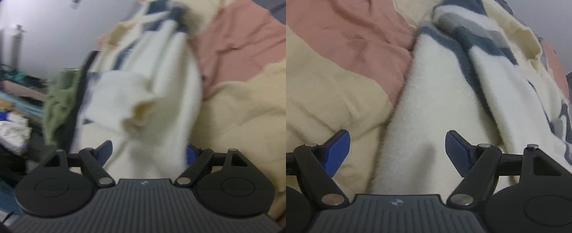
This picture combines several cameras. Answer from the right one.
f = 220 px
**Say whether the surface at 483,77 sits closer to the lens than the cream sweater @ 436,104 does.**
no

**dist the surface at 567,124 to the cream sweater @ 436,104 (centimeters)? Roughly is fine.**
47cm

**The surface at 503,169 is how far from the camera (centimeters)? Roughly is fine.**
10cm

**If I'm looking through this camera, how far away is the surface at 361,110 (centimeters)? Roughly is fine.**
17cm

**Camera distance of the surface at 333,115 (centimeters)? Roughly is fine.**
15cm

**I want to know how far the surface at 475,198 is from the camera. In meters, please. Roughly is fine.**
0.07m

